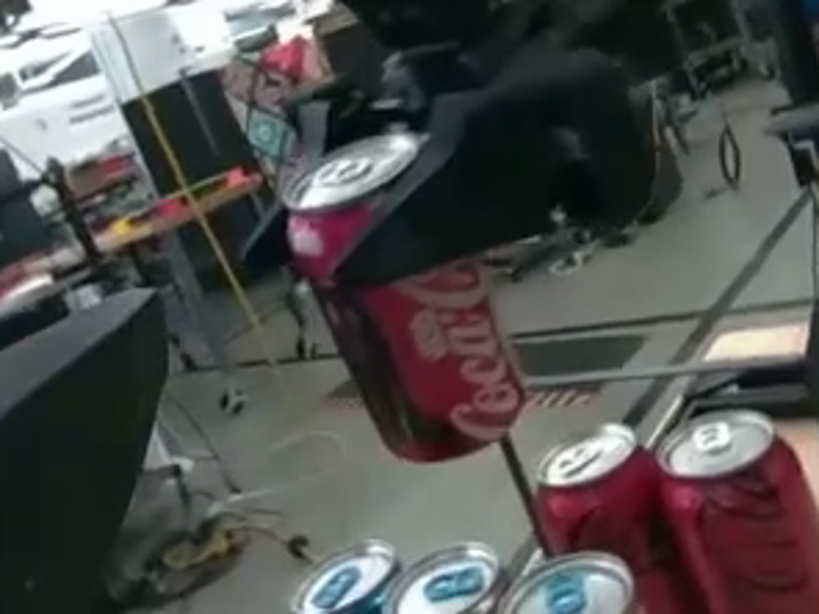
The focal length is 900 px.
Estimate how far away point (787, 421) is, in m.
0.72
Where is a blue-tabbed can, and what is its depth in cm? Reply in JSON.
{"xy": [350, 584], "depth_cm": 39.7}
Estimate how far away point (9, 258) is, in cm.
320.3
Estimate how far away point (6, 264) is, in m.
3.19
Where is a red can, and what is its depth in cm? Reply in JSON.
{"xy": [430, 358], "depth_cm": 33.3}
